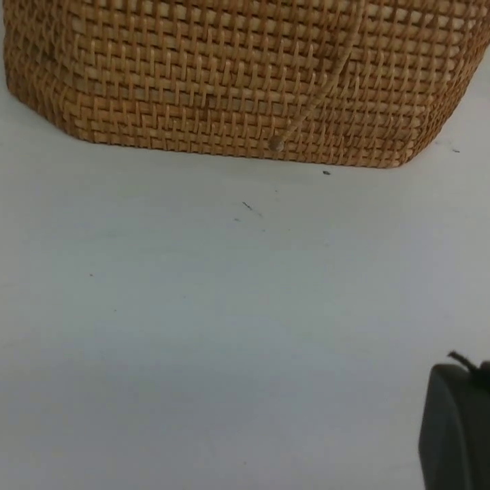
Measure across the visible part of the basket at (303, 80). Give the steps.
Real size ≈ 24.9 cm
Edges: (7, 83), (468, 83)
Apparent size = 468 - 7 = 461 px
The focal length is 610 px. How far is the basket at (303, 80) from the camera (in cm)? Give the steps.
Distance from the camera = focal length * real size / apparent size = 610 * 24.9 / 461 = 32.9 cm
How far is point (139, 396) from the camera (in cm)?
22.5
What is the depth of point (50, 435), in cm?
20.6
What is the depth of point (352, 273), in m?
0.30
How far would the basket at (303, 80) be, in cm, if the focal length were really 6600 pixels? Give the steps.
Distance from the camera = focal length * real size / apparent size = 6600 * 24.9 / 461 = 356.5 cm
